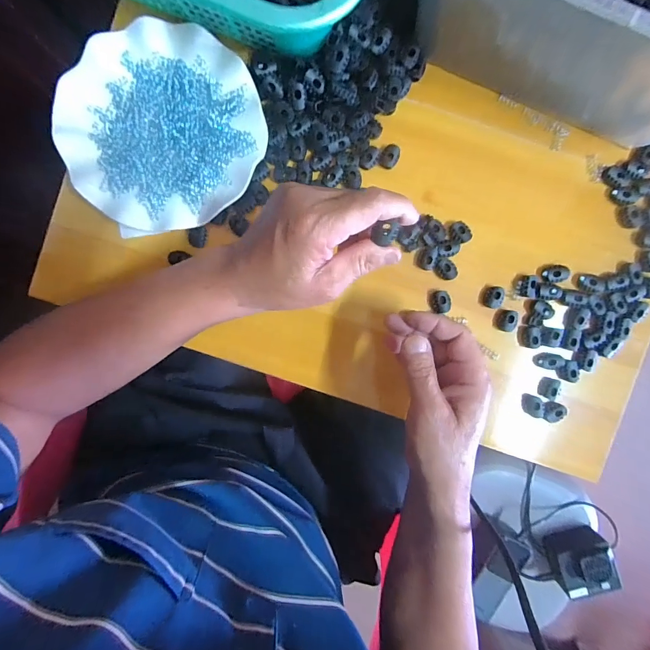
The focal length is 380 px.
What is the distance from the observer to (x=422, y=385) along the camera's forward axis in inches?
11.22

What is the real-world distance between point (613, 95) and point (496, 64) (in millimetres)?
123

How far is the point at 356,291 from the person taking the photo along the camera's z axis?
375mm

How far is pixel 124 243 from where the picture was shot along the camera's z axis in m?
0.369

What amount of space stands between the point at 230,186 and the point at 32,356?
0.213 metres

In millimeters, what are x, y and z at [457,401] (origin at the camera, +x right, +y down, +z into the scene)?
(99, 57, 287)

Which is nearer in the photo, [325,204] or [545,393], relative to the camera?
[325,204]

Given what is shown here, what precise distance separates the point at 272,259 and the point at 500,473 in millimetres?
537

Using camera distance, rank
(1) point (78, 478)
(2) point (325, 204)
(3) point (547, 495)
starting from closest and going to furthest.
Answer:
(2) point (325, 204) < (1) point (78, 478) < (3) point (547, 495)

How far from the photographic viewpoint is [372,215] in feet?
0.779

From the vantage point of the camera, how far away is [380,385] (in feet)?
1.228

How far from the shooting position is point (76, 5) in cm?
48.4

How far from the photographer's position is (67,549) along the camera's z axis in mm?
235

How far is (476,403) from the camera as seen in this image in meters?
0.284

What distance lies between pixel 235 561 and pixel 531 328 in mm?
340

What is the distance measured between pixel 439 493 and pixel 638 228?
0.321 m

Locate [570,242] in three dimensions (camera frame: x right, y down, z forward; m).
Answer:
(0.243, -0.082, 0.377)

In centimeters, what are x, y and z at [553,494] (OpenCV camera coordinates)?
(35.4, 26.2, 60.2)

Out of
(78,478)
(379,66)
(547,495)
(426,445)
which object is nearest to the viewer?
(426,445)

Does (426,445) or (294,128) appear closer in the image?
(426,445)

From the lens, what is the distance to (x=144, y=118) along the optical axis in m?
0.350

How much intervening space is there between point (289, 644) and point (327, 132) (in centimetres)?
42.1

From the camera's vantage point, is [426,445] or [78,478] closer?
[426,445]
